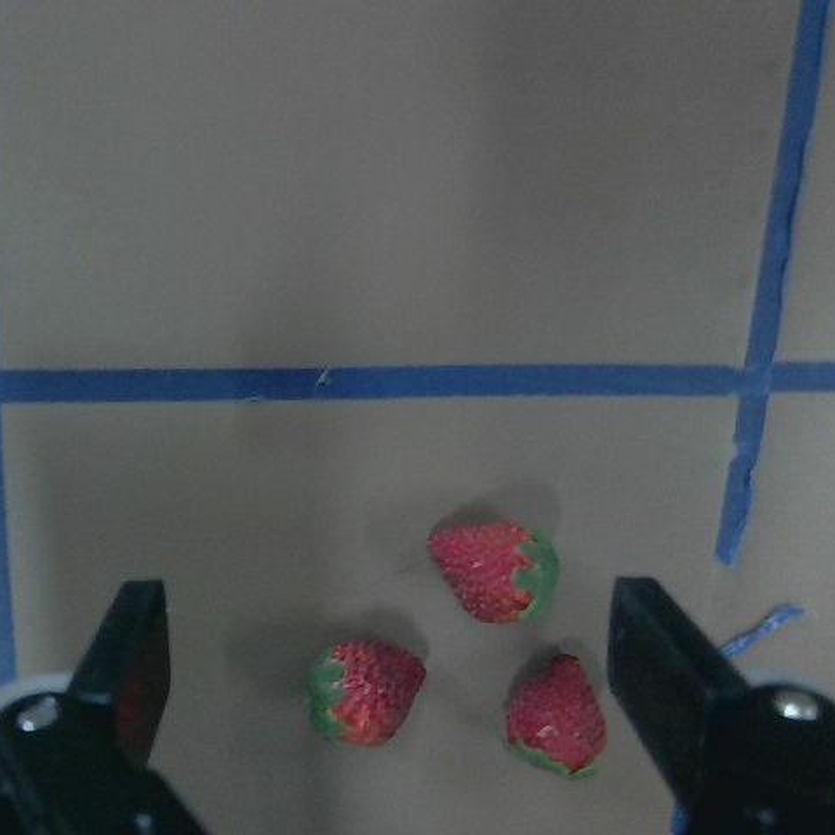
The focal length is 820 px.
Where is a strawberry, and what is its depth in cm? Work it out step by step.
Position in the image: (362, 686)
Endpoints: (308, 683), (411, 701)
Apparent size = sqrt((411 - 308)**2 + (701 - 683)**2) = 105 px
Real size ~ 3.2 cm
Distance = focal length * real size / apparent size = 820 * 3.2 / 105 = 25.0 cm
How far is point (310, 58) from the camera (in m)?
0.221
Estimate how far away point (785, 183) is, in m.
0.242
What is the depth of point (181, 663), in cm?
26.3
